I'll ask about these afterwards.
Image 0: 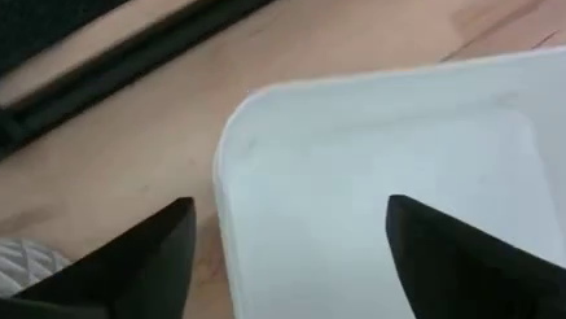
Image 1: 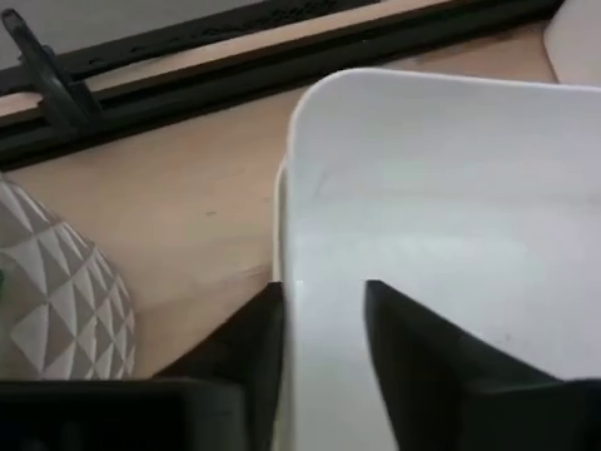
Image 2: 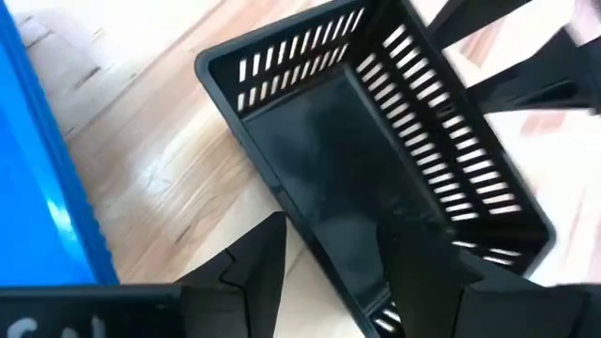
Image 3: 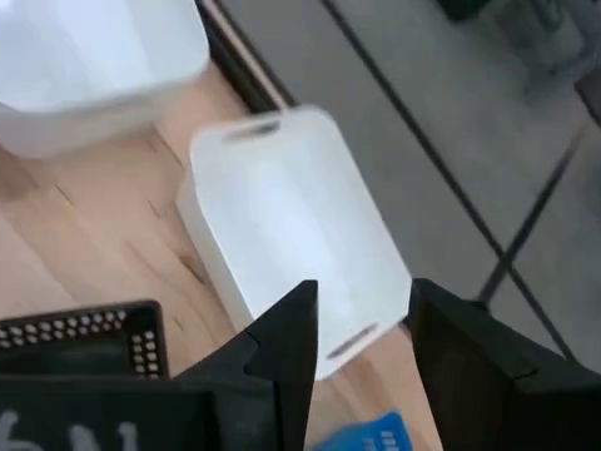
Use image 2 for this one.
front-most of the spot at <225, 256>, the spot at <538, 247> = The spot at <225, 256>.
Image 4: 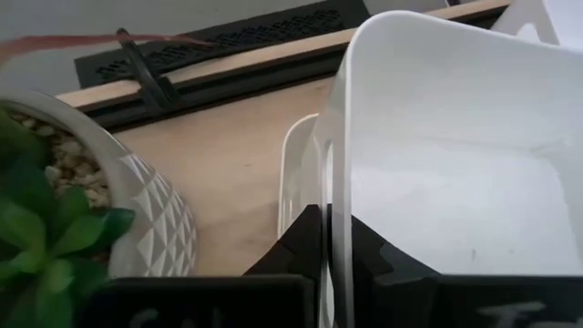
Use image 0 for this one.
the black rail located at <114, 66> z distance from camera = 23.4 centimetres.
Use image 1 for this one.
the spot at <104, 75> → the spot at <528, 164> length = 22.1 centimetres.
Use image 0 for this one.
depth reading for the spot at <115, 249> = 7.3 centimetres.
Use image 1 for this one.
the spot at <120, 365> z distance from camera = 15.1 centimetres.
